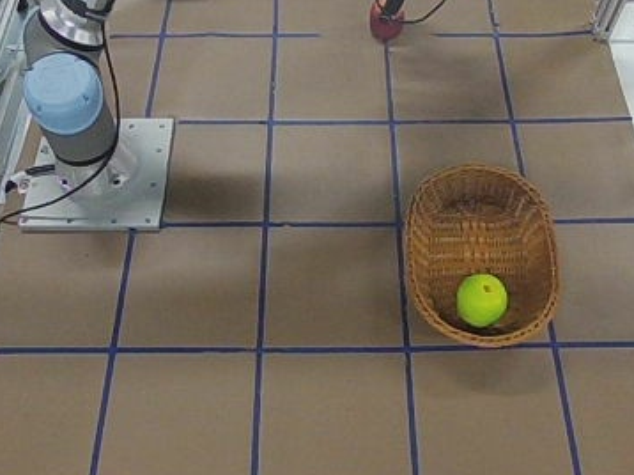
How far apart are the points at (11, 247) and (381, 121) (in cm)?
72.7
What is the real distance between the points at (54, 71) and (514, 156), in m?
0.83
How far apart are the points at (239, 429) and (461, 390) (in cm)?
35.0
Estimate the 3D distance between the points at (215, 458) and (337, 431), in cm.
18.7
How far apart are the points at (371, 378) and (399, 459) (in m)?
0.13
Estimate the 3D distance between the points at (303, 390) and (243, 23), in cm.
84.7
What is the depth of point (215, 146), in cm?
127.1
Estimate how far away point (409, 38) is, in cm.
140.7
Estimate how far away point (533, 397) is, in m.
1.02
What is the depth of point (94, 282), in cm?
112.4
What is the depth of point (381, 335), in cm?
107.5
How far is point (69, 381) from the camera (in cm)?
103.7
